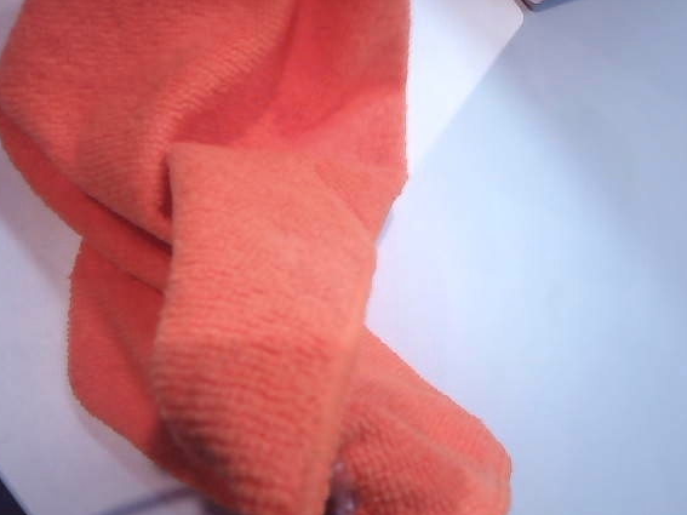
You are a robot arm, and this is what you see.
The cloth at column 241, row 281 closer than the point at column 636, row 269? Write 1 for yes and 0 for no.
1
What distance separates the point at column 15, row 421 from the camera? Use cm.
19.6 cm
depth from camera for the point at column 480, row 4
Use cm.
28.3 cm
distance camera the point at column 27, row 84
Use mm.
172 mm
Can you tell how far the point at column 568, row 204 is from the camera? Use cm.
27.0 cm
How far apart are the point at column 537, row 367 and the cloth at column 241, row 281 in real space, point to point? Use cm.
17.6 cm
